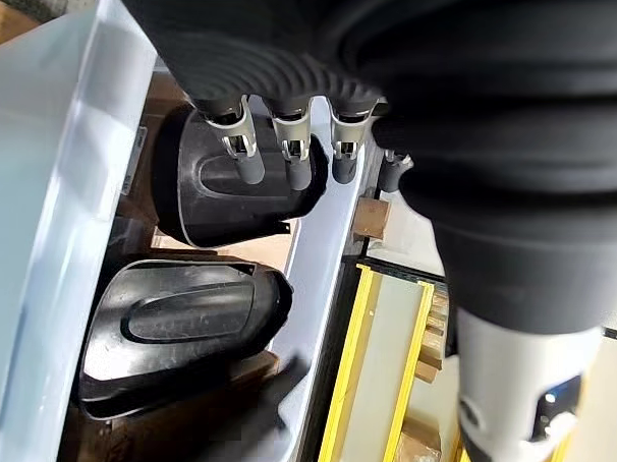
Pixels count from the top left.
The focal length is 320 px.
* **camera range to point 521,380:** 6 centimetres
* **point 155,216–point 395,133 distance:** 26 centimetres
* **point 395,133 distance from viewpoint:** 6 centimetres
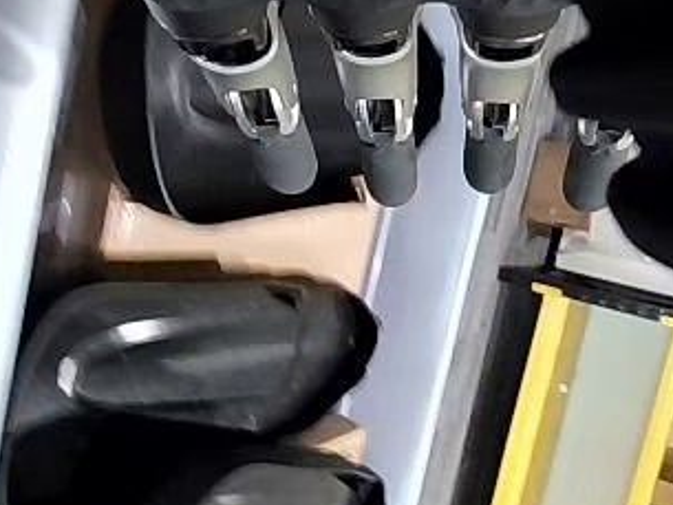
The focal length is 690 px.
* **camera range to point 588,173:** 16 centimetres
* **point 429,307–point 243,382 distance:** 17 centimetres
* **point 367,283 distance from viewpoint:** 54 centimetres
